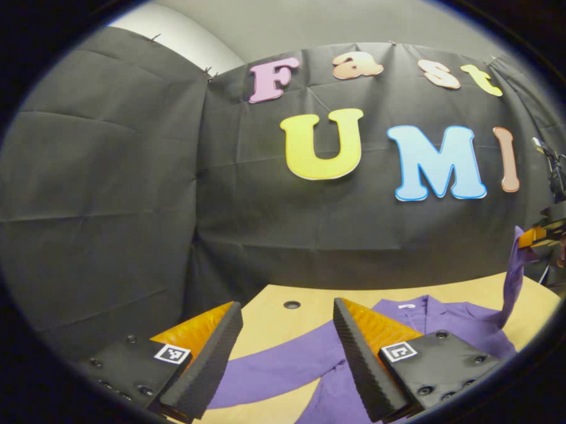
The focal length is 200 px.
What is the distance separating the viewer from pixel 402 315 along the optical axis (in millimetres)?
443

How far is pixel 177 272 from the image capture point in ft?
2.977

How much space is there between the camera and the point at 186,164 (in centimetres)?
105.2

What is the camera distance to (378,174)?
0.667m

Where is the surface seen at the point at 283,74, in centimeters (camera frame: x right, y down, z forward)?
(-0.4, -87.9, 87.1)

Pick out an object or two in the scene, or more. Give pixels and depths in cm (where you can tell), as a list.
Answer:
- wooden table (274,324): 50.4 cm
- lifted sleeve (512,278)
- purple garment (449,327)

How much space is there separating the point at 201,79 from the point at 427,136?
5.062 ft

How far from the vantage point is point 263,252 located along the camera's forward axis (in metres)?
0.846

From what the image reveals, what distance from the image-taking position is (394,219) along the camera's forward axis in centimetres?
64.3

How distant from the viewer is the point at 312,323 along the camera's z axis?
50.1 cm

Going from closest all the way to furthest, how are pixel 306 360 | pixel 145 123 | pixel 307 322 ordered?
pixel 306 360, pixel 307 322, pixel 145 123

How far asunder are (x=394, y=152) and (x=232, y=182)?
0.735 metres

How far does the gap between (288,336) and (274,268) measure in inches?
15.89

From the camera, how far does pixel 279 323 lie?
506 millimetres

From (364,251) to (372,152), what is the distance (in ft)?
1.403

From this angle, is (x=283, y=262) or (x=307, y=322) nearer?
(x=307, y=322)

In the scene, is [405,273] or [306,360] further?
[405,273]

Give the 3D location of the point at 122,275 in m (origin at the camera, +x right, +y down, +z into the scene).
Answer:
(-0.678, 0.302, 0.596)
